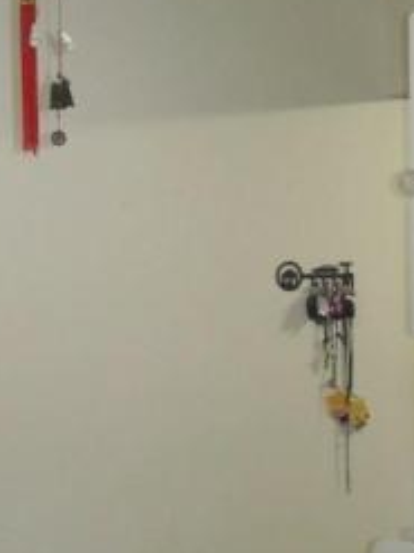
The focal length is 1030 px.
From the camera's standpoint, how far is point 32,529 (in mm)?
3040

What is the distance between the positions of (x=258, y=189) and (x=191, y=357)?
590mm

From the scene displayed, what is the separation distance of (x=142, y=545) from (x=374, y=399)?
0.94 metres

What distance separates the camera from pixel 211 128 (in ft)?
10.8

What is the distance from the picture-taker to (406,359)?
3550mm

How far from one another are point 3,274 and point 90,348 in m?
0.35

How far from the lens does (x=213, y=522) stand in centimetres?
327

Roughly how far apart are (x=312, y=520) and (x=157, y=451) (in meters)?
0.61

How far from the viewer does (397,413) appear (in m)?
3.52

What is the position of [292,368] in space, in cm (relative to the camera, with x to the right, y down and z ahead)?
(28, 31, 340)

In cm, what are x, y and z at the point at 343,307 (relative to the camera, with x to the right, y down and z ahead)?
(45, 11, 343)

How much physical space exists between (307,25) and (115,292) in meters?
1.09

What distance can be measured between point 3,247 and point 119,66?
2.18 ft

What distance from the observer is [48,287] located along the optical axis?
3.09 m

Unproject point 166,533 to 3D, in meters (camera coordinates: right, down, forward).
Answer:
(-0.13, 0.82, 3.20)

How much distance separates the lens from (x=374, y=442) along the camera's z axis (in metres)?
3.49

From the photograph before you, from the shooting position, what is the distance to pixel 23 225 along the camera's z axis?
3.06m

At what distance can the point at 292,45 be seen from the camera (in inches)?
134
